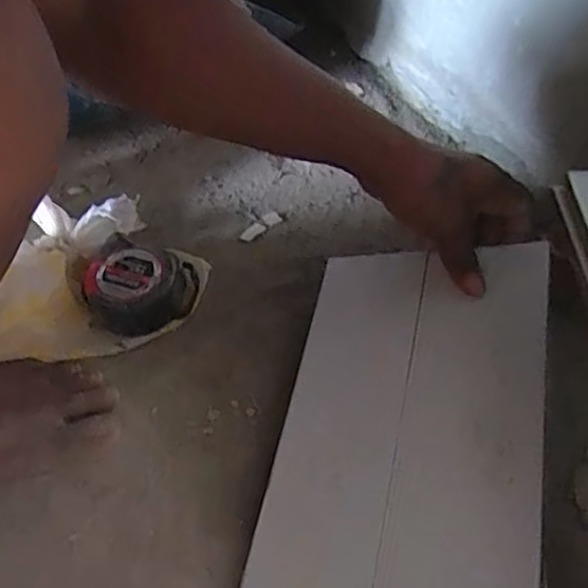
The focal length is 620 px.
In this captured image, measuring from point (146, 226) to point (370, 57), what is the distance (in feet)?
1.161

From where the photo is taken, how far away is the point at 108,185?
0.635 m

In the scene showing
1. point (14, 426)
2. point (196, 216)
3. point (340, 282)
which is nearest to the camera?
point (14, 426)

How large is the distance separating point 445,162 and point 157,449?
0.288 meters

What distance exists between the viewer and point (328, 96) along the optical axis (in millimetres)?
374

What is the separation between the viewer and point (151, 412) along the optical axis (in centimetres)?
47.0

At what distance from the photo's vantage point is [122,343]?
501 millimetres

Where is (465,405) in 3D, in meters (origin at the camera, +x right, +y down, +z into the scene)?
(0.108, 0.070, 0.385)

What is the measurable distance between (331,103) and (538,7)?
38.5cm

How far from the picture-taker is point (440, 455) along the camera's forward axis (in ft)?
1.250

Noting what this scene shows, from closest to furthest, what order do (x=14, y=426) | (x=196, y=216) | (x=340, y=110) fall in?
(x=340, y=110)
(x=14, y=426)
(x=196, y=216)

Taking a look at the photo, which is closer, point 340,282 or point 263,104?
point 263,104

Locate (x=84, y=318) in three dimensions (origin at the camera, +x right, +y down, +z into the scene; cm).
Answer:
(-17.2, 2.0, 50.5)

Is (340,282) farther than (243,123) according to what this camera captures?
Yes

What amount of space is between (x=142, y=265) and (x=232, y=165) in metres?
0.196

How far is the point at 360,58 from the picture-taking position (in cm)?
75.2

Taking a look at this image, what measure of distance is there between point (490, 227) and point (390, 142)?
0.105 m

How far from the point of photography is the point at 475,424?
0.375 meters

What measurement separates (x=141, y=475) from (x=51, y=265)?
0.616 feet

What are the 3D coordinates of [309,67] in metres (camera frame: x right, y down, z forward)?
(0.009, -0.138, 0.375)

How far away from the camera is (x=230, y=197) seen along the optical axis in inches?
24.76

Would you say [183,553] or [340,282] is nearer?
[183,553]

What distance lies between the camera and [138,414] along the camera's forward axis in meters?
0.468
